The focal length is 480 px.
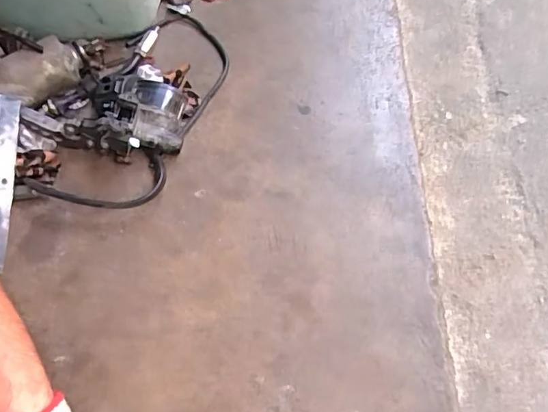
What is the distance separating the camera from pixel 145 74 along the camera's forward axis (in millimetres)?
536

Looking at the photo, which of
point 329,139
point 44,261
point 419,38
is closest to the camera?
point 44,261

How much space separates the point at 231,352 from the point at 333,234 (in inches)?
5.58

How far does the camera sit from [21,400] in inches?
11.04

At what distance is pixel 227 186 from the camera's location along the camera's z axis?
0.48 meters

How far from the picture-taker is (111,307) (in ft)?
1.40

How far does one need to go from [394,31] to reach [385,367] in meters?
0.39

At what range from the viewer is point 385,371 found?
39.0cm

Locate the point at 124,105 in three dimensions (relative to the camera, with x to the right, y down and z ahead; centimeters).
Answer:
(-14.9, -10.0, 46.7)

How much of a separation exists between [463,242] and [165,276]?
279mm

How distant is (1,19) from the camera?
0.53 metres

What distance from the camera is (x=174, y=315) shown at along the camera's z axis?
0.42m

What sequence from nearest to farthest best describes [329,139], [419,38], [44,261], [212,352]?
[212,352], [44,261], [329,139], [419,38]

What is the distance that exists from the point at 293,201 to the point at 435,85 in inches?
8.91

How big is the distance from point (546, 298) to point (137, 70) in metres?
0.47

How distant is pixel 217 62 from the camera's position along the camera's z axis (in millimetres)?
558

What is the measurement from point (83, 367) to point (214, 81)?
0.33 metres

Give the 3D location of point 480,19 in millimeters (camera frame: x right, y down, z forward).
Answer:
(262, -236, 608)

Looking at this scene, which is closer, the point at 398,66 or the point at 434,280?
the point at 434,280

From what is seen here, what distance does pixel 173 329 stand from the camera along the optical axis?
16.36 inches

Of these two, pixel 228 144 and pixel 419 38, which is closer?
pixel 228 144

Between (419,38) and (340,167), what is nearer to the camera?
(340,167)

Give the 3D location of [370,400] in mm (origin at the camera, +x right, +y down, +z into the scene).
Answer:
(75, 151, 380)
